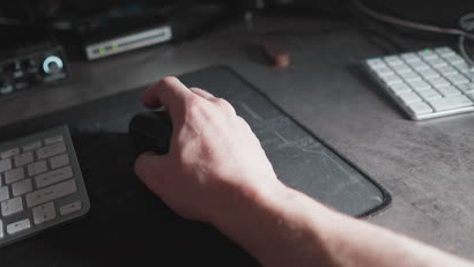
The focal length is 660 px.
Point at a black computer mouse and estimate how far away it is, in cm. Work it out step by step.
Position in the image: (150, 132)
Endpoints: (141, 112), (162, 154)
Size in pixels = sqrt((162 - 141)^2 + (154 - 112)^2) = 47 px
Actual size: about 3.7 cm
Depth = focal length * actual size / size in pixels = 660 * 3.7 / 47 = 52.0 cm
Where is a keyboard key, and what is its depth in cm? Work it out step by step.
Position in the image: (51, 193)
Endpoints: (27, 201), (75, 185)
Size in pixels = sqrt((75 - 27)^2 + (201 - 185)^2) = 51 px
Actual size: about 3.9 cm
Depth = focal length * actual size / size in pixels = 660 * 3.9 / 51 = 50.5 cm
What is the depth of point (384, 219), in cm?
47.1
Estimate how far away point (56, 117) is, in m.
0.625
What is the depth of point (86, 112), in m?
0.626
